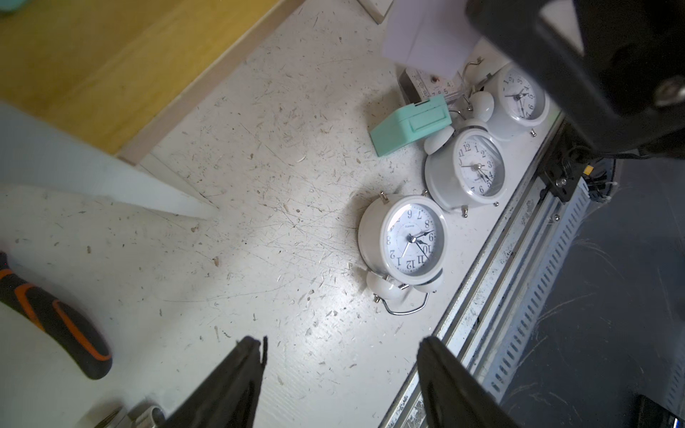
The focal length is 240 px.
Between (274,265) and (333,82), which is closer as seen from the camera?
(274,265)

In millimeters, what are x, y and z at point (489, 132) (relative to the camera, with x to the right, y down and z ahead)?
(174, -89, 280)

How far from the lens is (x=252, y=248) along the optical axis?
222 mm

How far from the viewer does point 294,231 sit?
0.235 m

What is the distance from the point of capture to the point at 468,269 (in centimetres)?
30.2

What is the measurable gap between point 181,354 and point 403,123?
0.267 m

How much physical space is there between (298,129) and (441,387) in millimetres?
227

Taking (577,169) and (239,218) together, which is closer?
(239,218)

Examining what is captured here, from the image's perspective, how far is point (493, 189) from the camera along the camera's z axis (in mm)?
271

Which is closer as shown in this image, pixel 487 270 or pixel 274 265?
pixel 274 265

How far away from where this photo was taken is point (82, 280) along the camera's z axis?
18.2 cm

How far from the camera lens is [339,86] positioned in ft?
0.859

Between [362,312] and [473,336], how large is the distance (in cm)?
15.4

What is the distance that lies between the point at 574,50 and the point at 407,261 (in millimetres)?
187

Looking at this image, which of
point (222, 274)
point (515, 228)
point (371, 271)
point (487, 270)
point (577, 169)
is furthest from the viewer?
point (577, 169)

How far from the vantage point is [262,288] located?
22.2cm

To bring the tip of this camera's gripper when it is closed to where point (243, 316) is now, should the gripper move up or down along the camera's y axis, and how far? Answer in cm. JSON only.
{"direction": "down", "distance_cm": 3.6}

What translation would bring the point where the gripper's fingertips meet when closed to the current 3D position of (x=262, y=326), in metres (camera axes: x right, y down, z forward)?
(-0.073, 0.047, 0.124)

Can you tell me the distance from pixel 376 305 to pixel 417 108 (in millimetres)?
190

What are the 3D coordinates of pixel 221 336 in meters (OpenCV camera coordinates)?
(-0.104, 0.100, 0.209)

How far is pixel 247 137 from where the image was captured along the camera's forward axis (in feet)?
0.747

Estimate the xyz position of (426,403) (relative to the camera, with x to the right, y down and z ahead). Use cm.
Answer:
(3.1, 6.5, 8.8)

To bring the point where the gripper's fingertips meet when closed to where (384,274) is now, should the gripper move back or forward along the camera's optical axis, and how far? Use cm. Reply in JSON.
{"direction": "forward", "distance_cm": 14.0}

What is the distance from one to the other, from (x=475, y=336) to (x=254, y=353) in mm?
301

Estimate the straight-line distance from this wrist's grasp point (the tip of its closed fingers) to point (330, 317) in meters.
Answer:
0.154

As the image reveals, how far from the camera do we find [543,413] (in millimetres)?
315

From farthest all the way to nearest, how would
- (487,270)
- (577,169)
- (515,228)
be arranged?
1. (577,169)
2. (515,228)
3. (487,270)
